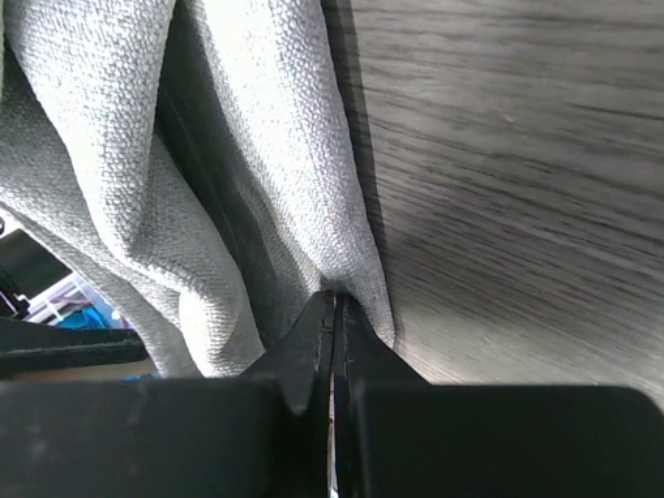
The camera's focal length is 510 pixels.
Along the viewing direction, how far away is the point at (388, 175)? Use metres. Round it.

around 0.11 m

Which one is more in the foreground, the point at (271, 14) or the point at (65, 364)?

the point at (271, 14)

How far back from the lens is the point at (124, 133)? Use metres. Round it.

around 0.11 m

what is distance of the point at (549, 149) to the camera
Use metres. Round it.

around 0.08 m

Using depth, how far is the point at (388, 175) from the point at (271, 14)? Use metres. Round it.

around 0.04 m

